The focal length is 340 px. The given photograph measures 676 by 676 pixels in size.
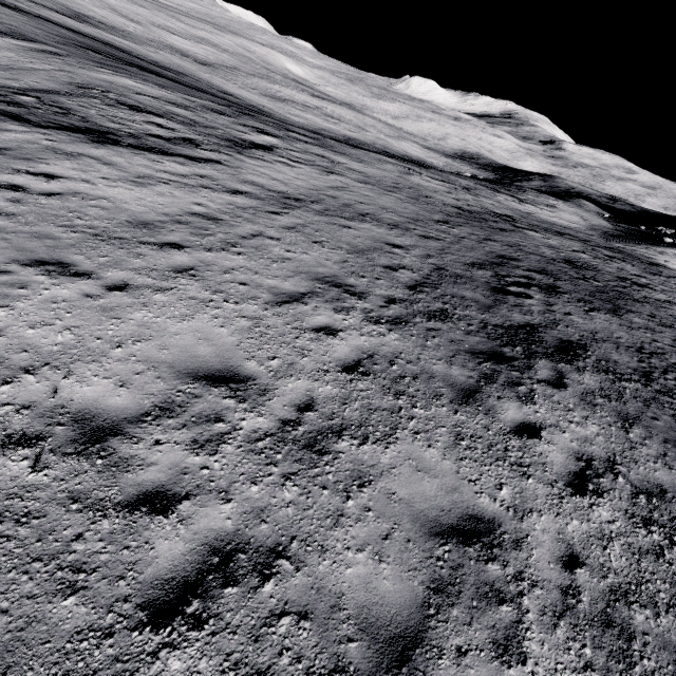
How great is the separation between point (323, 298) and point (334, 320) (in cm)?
80

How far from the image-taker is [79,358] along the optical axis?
16.1ft

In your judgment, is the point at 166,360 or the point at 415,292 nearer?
the point at 166,360

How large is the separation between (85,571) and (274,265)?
6.51 m

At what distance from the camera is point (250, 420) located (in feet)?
16.2

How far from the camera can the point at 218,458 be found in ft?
14.5

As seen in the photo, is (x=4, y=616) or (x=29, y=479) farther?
(x=29, y=479)

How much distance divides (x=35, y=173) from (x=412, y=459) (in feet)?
36.2

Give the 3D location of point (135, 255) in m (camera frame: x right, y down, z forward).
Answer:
(-4.23, -1.73, 7.07)

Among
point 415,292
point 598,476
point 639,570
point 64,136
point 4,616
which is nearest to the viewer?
point 4,616

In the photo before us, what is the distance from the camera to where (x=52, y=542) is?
131 inches

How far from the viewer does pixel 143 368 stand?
16.7ft

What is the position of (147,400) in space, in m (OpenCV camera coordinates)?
(-2.66, 0.88, 4.72)

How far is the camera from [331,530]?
407 cm

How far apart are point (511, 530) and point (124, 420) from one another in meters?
5.40

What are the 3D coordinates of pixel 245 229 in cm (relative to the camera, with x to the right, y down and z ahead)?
(-256, -300, 938)

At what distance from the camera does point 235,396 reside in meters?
5.16

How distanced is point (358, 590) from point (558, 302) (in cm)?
1087

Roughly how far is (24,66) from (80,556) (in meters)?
23.1

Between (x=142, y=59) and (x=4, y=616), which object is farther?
(x=142, y=59)

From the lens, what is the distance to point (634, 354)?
9.48 meters

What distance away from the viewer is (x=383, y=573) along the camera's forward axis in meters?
3.86

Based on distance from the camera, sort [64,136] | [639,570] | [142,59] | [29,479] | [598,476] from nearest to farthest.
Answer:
1. [29,479]
2. [639,570]
3. [598,476]
4. [64,136]
5. [142,59]
